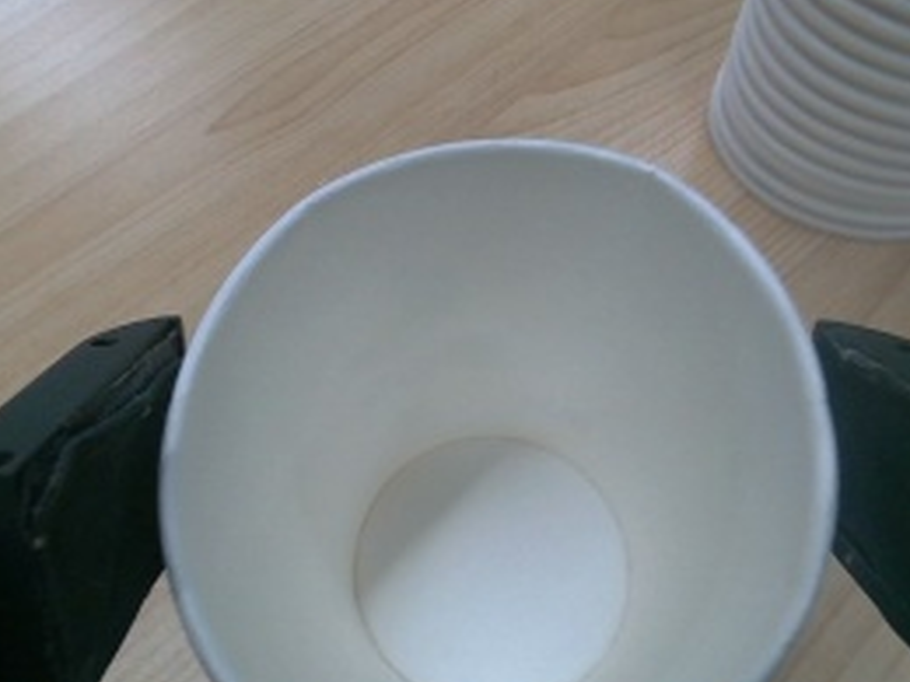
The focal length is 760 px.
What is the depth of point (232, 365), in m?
0.091
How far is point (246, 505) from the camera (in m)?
0.097
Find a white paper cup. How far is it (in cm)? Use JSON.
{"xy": [495, 519], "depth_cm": 14.4}
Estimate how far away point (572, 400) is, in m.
0.130
